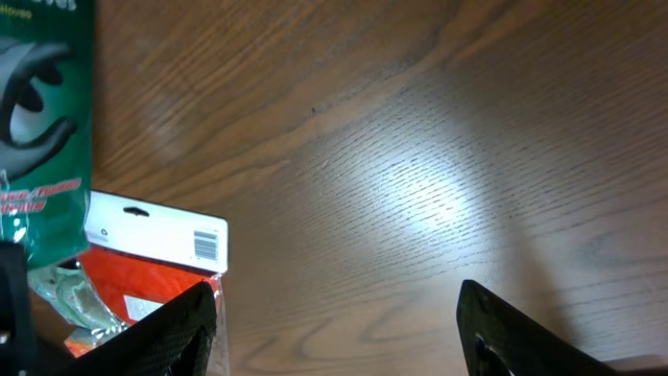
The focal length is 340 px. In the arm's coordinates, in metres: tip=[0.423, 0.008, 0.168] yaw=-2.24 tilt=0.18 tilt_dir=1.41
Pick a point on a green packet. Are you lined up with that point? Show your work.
Green packet: at (45, 25)
Spot straight below the gripper: (371, 115)
Gap right in the picture ≈ -0.223 m
Gap up in the picture ≈ 0.058 m
Picture right, in the arm's axes = (cos(yaw), sin(yaw)) = (cos(-2.24), sin(-2.24)) = (-0.620, -0.784)
Picture up, in the arm's axes = (-sin(yaw), cos(yaw)) = (0.784, -0.620)
Move = gap right * picture right + gap up * picture up = -0.223 * (-0.620, -0.784) + 0.058 * (0.784, -0.620) = (0.184, 0.139) m
Goal = tip + move = (0.423, 0.008) + (0.184, 0.139) = (0.607, 0.147) m
Length of the move = sqrt(0.184^2 + 0.139^2) = 0.231 m
Lined up (within 0.02 m)? 0.231 >= 0.02, so no
